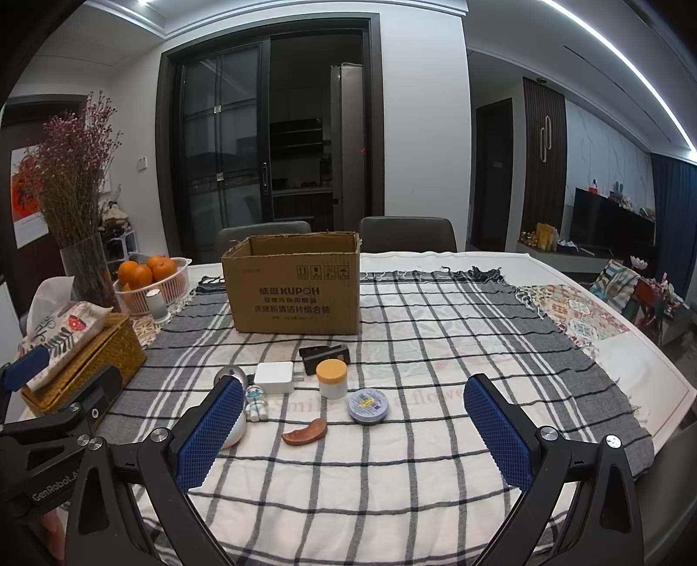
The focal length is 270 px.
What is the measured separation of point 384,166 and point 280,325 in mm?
1384

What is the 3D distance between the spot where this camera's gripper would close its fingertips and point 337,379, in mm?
206

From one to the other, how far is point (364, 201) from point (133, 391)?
1.77m

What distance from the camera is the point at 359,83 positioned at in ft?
4.64

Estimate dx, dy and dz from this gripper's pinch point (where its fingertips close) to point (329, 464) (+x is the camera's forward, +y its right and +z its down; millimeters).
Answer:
(121, -26, 141)

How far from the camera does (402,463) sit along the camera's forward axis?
24.8cm

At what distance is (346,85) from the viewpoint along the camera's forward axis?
142.4cm

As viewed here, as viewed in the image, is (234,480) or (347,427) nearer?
(234,480)

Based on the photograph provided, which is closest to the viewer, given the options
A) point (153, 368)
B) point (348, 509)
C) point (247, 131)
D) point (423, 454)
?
point (348, 509)

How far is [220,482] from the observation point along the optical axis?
0.704 feet

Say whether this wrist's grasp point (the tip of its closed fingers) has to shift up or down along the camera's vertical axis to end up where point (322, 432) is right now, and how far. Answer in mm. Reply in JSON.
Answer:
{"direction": "down", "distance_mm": 117}

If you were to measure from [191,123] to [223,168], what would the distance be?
0.47 meters

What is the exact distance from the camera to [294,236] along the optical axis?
53.2 cm

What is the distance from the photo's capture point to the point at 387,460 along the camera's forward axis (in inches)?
9.94

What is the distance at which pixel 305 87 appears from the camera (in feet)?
9.10

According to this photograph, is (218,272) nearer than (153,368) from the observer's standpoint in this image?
No

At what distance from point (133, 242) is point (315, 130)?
2.72m

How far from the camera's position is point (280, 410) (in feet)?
1.05

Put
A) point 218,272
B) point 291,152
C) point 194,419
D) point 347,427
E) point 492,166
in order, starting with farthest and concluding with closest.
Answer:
point 291,152 > point 492,166 > point 218,272 > point 347,427 > point 194,419

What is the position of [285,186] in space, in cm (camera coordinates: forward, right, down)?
(353.5, -97.1, -163.5)

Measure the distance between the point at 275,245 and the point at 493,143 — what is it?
11.515ft

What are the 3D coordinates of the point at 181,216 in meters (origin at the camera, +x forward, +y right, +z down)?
(1.620, -1.267, -0.615)

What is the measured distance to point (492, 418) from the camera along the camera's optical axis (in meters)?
0.08

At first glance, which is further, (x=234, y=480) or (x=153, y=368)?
(x=153, y=368)

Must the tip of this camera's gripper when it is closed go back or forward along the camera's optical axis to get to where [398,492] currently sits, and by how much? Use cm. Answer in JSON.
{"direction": "forward", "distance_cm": 8.6}

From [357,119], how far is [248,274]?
5.434 feet

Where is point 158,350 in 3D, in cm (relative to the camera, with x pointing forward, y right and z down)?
(41.6, -37.8, 9.9)
